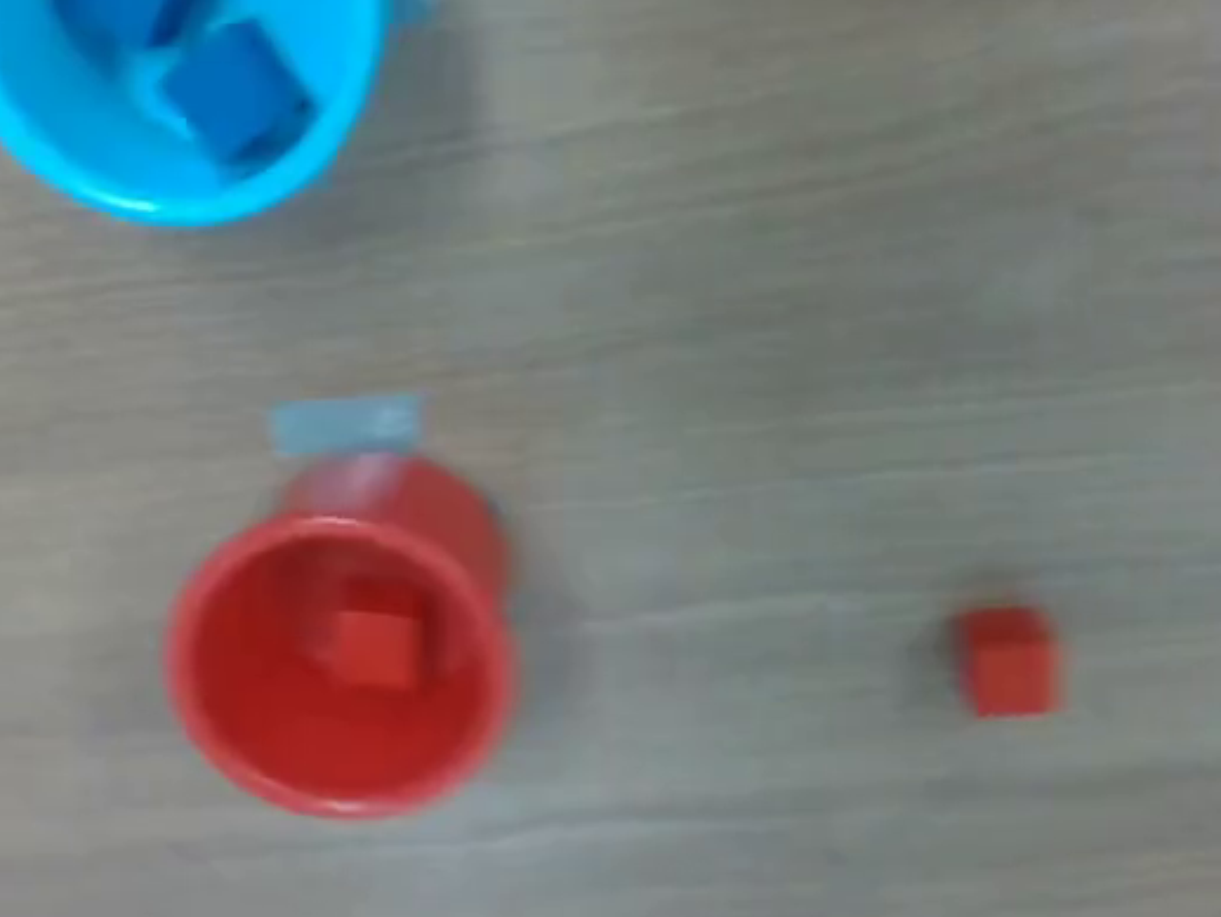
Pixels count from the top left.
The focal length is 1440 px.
From the image, the width of the red cup at column 368, row 644 is estimated at 8.9 centimetres.
The camera is separated from the table at column 790, row 383 by 43.4 centimetres.
In the real scene, the table at column 790, row 383 and the red cup at column 368, row 644 are separated by 15.2 centimetres, point to point.
Judging by eye, the red cup at column 368, row 644 is 44.3 centimetres from the camera.
